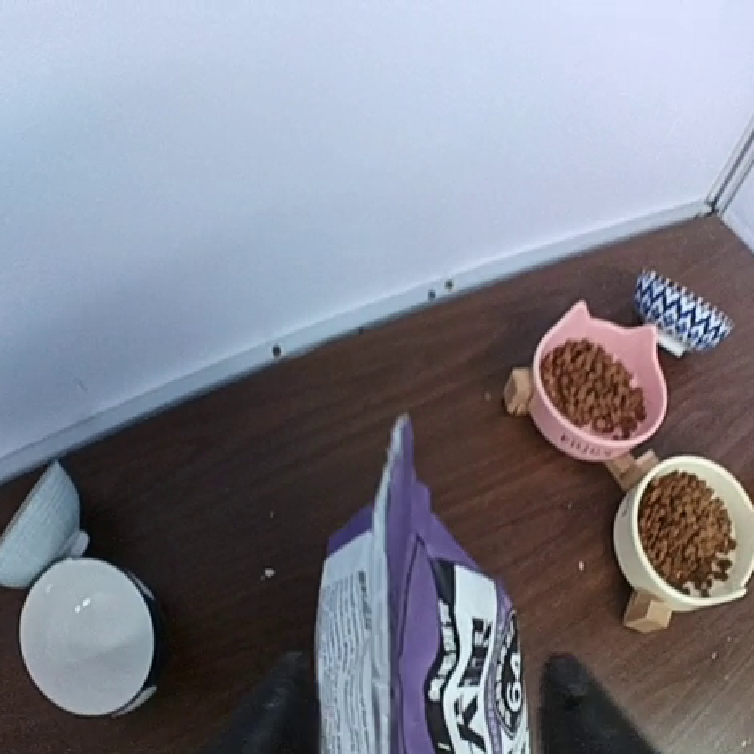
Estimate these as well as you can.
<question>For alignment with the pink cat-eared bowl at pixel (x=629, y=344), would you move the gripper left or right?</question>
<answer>Right</answer>
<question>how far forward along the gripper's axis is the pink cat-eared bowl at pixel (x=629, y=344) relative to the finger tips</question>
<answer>~39.5 cm</answer>
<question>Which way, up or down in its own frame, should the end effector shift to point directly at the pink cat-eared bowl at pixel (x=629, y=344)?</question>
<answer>Down</answer>
